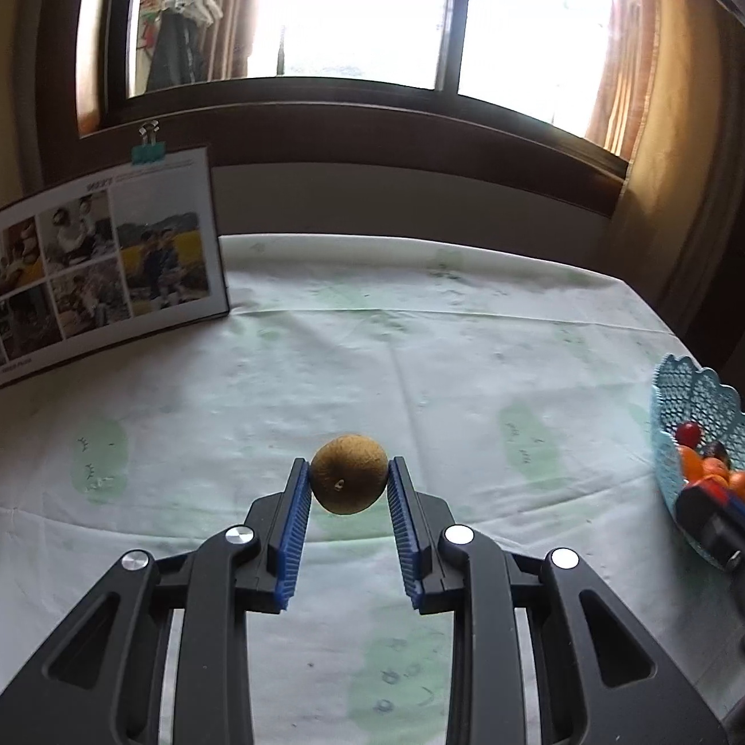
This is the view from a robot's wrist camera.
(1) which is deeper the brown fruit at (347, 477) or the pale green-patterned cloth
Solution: The pale green-patterned cloth
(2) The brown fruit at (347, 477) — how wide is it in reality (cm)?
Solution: About 2.6 cm
